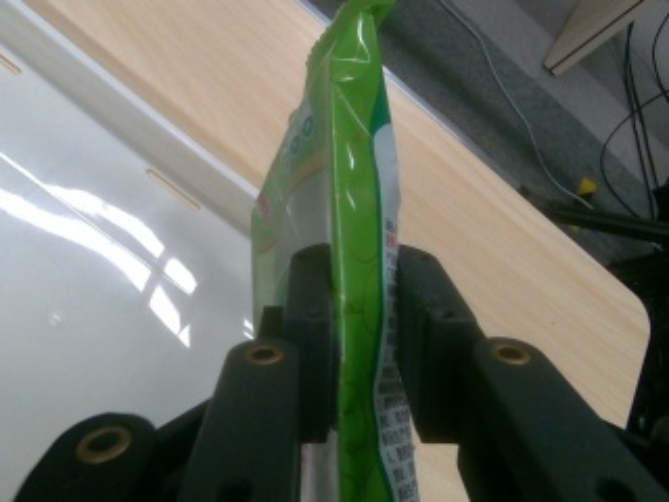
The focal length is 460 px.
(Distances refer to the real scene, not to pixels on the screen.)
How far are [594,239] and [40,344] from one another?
4.542 feet

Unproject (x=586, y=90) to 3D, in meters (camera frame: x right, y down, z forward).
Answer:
(0.769, -0.489, 1.412)

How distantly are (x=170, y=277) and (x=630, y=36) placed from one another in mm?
1871

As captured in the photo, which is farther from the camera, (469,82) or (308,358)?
(469,82)

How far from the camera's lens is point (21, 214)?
21.4 cm

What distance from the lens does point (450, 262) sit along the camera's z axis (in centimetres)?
30.5

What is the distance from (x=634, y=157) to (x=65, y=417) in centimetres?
164.7

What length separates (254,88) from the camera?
28.0cm

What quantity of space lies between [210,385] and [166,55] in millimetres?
191

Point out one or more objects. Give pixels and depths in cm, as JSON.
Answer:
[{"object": "green packet", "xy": [350, 210], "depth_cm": 8.8}]

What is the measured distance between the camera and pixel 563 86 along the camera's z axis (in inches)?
54.14

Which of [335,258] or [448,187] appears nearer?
[335,258]

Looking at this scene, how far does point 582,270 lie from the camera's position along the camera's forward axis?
349 mm

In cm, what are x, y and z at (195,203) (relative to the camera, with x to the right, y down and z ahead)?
(-7.6, -2.6, 24.6)

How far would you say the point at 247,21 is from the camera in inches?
11.42

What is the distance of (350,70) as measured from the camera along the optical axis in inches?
3.57

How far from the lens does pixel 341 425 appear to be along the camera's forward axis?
0.083m

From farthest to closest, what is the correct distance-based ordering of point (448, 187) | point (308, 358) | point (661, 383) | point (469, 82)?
point (469, 82) → point (661, 383) → point (448, 187) → point (308, 358)
